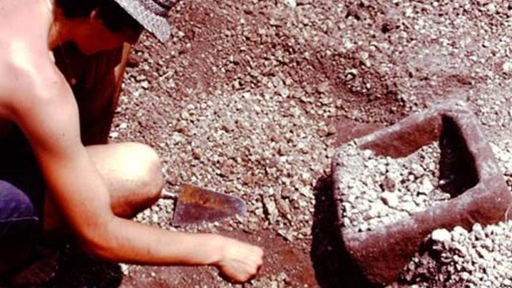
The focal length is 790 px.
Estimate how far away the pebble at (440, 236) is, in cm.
238.7
